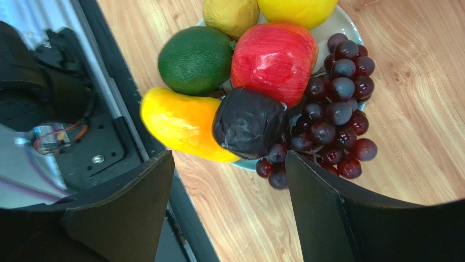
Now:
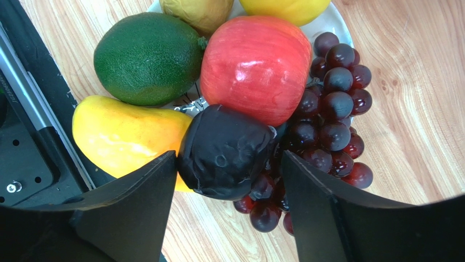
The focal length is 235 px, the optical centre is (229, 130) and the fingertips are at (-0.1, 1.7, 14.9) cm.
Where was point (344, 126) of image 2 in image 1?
[347, 104]
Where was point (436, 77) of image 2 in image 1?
[450, 67]
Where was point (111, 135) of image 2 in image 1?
[166, 113]
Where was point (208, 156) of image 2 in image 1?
[232, 119]
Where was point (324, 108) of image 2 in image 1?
[330, 91]
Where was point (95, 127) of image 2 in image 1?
[156, 108]
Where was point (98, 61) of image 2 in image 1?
[161, 61]
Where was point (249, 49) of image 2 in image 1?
[264, 45]
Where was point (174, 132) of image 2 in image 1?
[210, 111]
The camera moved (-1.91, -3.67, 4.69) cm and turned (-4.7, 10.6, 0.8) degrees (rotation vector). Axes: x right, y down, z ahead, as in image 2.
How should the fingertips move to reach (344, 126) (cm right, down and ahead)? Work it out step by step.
In image 1: (347, 104)
Lens distortion: small
With the camera's turn undone = (347, 104) rotated by (4.7, -10.6, -0.8) degrees = (297, 85)
Shift in x = 297 - 344 = -47 px
Pixels from centre = 297 - 229 = 68 px
Depth = (focal length * move right - pixels from centre * move ahead) / shift = (235 * (-1.91) - 68 * 4.69) / (-47) = (-448.85 - 318.92) / (-47) = -767.77 / (-47) = 16.3 cm
Right of the camera = (x - centre x) * depth / focal length = (344 - 229) * 16.3 / 235 = 8.0 cm
Down from the camera = (y - centre y) * depth / focal length = (126 - 130) * 16.3 / 235 = -0.3 cm
From the fingertips = (right, down, depth) - fingertips = (8.0, -0.3, 16.3) - (-0.1, 1.7, 14.9) = (8.1, -2.0, 1.4) cm
Between the fingers? no
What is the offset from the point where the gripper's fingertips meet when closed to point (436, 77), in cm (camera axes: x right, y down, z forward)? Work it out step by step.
In image 1: (450, 67)
Lens distortion: small
With the camera's turn undone = (450, 67) rotated by (4.7, -10.6, -0.8) degrees = (383, 54)
Shift in x = 383 - 436 = -53 px
Pixels from centre = 383 - 229 = 154 px
Depth = (focal length * move right - pixels from centre * move ahead) / shift = (235 * (-1.91) - 154 * 4.69) / (-53) = (-448.85 - 722.26) / (-53) = -1171.11 / (-53) = 22.1 cm
Right of the camera ≈ 19.7 cm
Down from the camera ≈ -5.0 cm
From the fingertips = (right, down, depth) - fingertips = (19.7, -5.0, 22.1) - (-0.1, 1.7, 14.9) = (19.8, -6.7, 7.2) cm
Between the fingers? no
